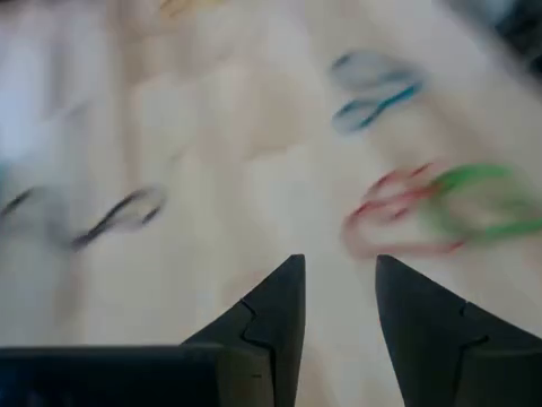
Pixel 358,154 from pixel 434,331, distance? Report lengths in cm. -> 21.4
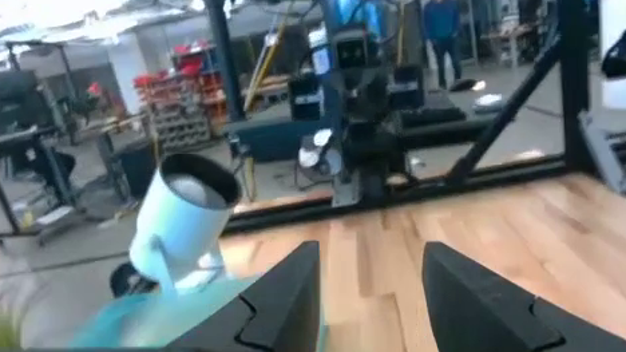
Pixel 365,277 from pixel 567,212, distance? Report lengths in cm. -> 24.9
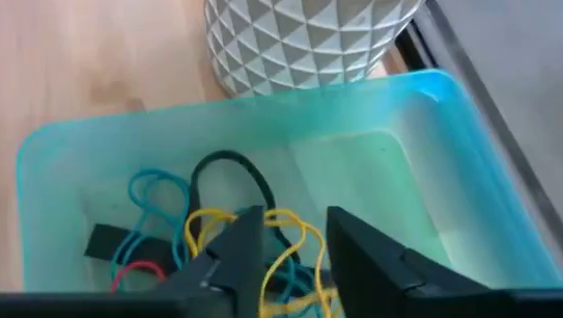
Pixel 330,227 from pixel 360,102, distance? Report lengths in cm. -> 15.3
